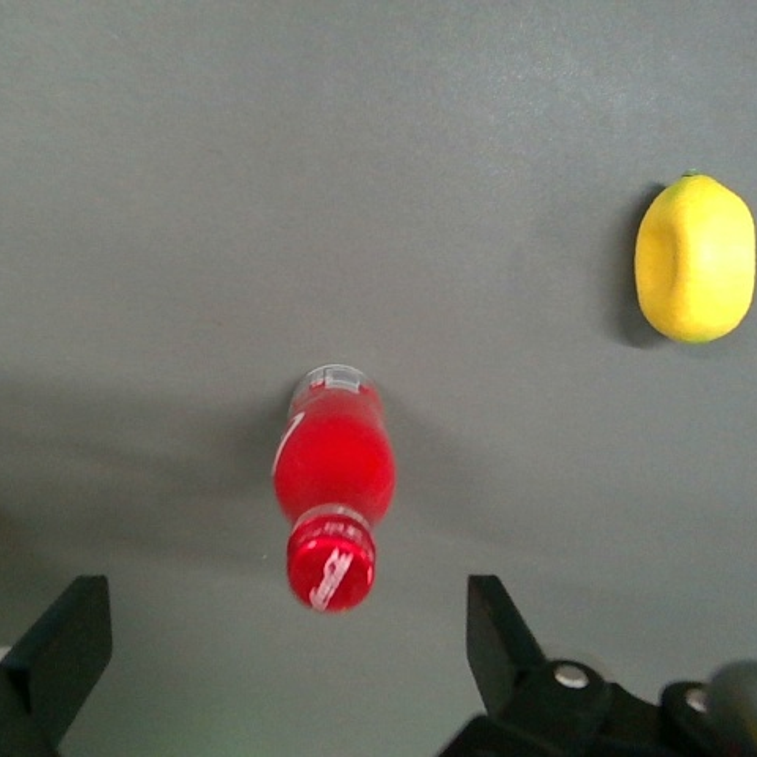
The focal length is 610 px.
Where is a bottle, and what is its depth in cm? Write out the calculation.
Pixel: (335, 466)
Edge pixels: (275, 488), (393, 488)
Size in pixels = 393 - 275 = 118 px
True size ≈ 4.8 cm
Depth = focal length · true size / size in pixels = 610 · 4.8 / 118 = 24.8 cm
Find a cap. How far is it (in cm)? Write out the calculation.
Pixel: (331, 548)
Edge pixels: (331, 508), (331, 611)
Size in pixels = 611 - 508 = 103 px
True size ≈ 3.1 cm
Depth = focal length · true size / size in pixels = 610 · 3.1 / 103 = 18.4 cm
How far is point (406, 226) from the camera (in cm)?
33.9
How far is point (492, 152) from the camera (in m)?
0.33
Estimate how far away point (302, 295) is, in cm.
34.7
